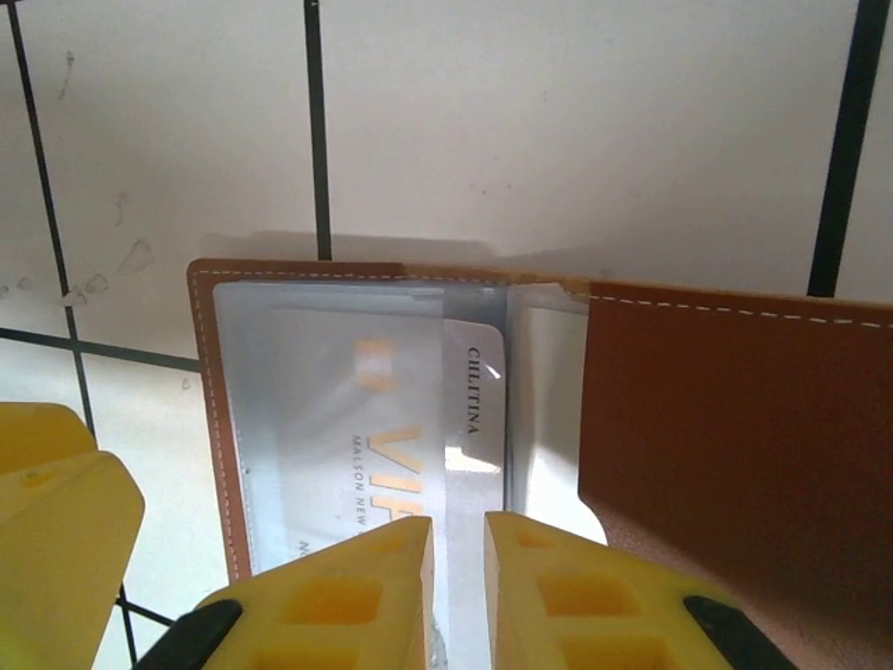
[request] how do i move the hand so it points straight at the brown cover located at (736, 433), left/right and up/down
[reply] Right 4.6 cm, then up 1.9 cm.
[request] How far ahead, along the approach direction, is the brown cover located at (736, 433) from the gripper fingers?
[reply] Roughly 0.6 cm.
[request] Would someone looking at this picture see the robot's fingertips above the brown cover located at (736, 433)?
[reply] No.
